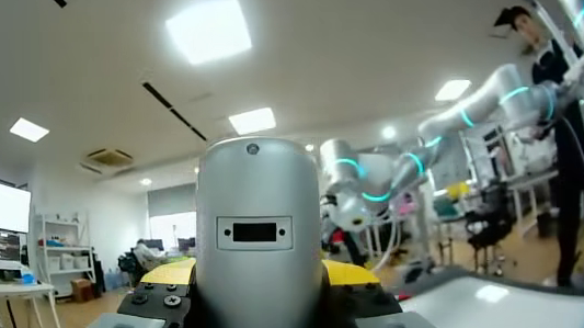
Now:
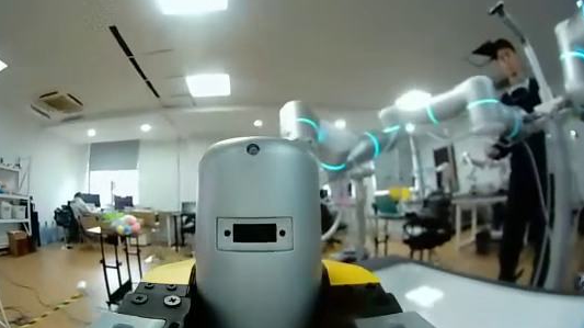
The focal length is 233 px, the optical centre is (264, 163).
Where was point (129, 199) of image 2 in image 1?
[193, 240]
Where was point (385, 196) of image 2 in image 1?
[443, 197]
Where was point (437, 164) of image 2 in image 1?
[489, 150]
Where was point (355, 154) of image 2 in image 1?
[399, 179]
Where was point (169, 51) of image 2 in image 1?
[206, 96]
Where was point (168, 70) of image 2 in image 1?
[210, 114]
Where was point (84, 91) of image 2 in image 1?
[131, 145]
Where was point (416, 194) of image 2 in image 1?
[475, 187]
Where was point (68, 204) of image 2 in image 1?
[131, 251]
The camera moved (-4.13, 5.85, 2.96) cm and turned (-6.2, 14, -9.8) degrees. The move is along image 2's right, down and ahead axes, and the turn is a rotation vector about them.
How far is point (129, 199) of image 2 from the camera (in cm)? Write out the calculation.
Same point in image 1: (193, 240)
Lens distortion: too large to triangulate
Depth by eye ≈ 459.3 cm
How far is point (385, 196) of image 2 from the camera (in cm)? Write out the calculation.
Same point in image 1: (443, 197)
Lens distortion: too large to triangulate
Depth by eye ≈ 233.8 cm
